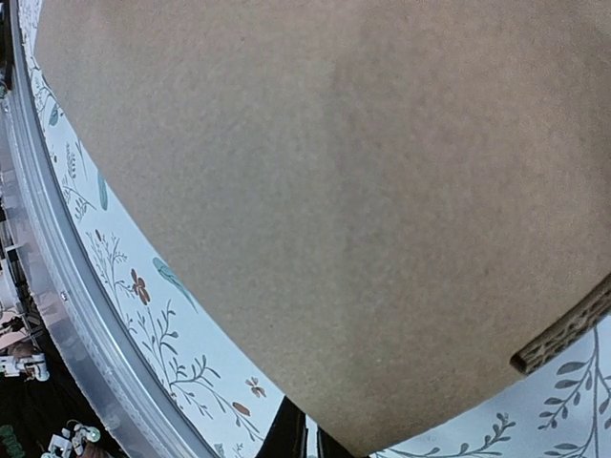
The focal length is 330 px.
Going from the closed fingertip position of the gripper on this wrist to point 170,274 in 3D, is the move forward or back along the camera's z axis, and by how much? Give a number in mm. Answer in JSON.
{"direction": "forward", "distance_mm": 37}

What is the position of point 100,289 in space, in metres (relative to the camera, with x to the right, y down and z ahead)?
(-0.163, 0.049, 0.219)

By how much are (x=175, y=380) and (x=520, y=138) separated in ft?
0.65

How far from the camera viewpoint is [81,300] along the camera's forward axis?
240mm

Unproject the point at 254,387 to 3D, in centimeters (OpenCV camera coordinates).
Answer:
(-2.2, 6.6, 12.2)

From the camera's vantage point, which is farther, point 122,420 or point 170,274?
point 122,420

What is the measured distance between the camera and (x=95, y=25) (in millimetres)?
63

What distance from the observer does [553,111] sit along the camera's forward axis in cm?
2.4

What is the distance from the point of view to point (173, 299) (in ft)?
0.44

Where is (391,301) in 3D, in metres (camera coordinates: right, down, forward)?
(0.011, 0.010, 0.040)

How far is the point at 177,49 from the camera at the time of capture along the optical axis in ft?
0.16

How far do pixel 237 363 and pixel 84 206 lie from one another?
0.14 meters

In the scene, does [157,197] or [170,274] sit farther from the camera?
[170,274]

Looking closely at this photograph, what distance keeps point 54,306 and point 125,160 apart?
44.4 cm

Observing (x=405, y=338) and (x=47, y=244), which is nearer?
(x=405, y=338)

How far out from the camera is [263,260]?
51mm

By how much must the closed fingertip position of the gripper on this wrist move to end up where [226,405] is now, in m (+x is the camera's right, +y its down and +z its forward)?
(-0.041, 0.035, 0.047)

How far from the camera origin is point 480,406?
71 millimetres

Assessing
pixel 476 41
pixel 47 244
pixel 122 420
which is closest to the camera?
pixel 476 41

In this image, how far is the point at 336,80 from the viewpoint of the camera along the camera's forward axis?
36 mm

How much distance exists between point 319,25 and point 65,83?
0.316 ft

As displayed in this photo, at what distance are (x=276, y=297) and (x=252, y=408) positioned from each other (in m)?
0.11

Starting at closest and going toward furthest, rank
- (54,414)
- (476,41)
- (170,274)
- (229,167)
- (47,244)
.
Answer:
(476,41), (229,167), (170,274), (47,244), (54,414)

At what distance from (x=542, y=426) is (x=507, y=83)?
90 mm

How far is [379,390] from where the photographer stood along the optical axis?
46 millimetres

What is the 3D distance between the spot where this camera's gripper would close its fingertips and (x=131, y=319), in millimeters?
136

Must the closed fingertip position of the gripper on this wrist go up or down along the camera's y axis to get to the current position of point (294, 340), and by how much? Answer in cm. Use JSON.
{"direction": "up", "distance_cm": 3.4}
